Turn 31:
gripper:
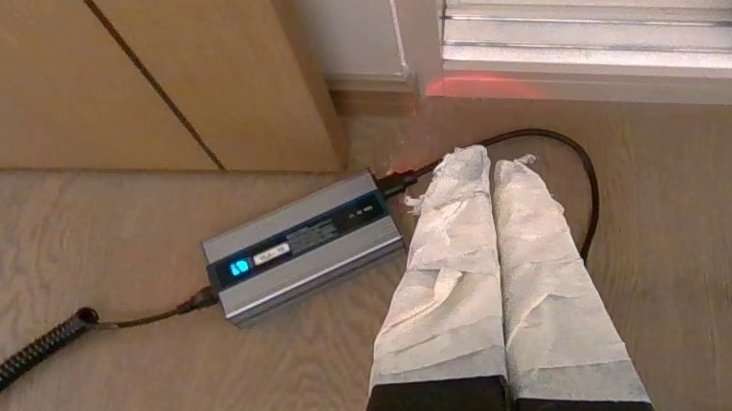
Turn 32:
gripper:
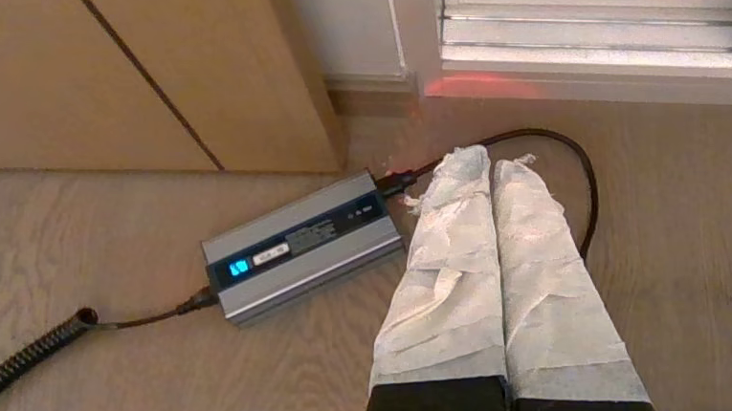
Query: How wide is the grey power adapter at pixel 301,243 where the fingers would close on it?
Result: Around 10.8 cm.
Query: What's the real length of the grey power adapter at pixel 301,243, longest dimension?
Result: Around 22.6 cm.
